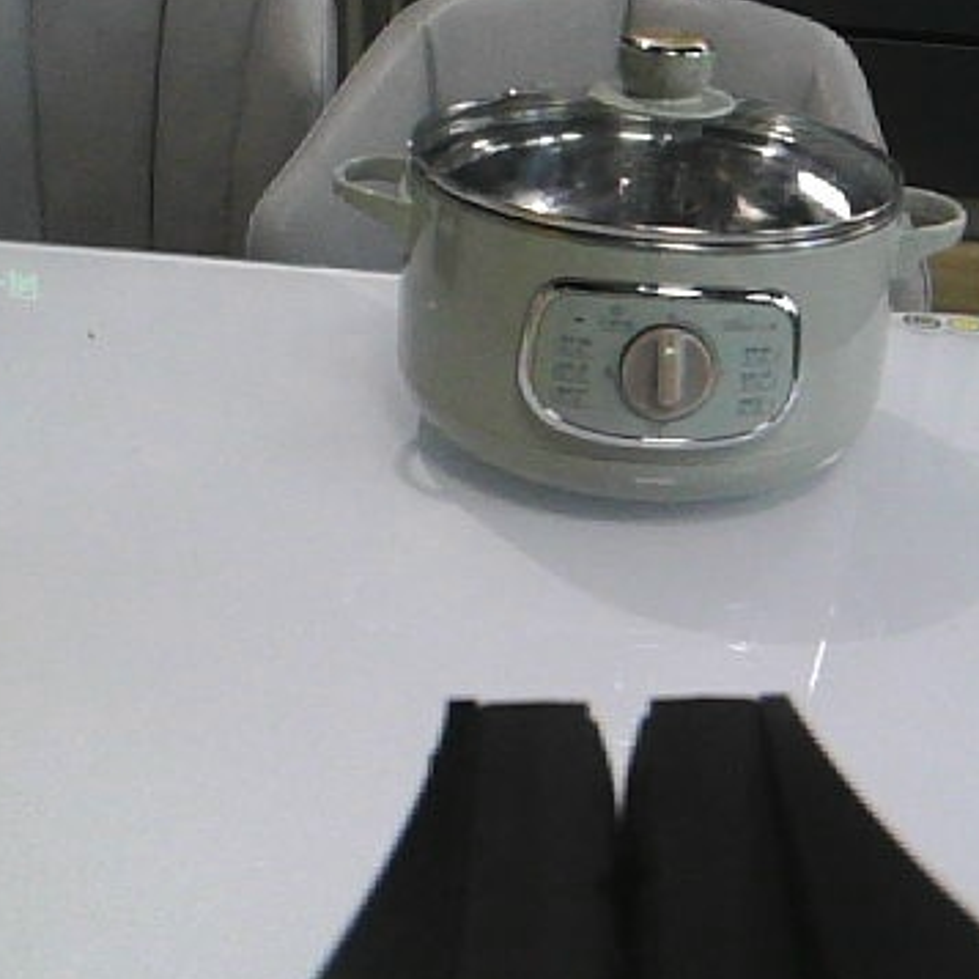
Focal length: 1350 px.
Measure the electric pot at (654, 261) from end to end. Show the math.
Real size: about 25.2 cm
Edges: (406, 378), (902, 186)
Size in pixels = sqrt((902 - 406)^2 + (378 - 186)^2) = 532 px
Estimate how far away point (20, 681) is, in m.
0.494
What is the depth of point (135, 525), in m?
0.594
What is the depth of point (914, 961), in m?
0.081
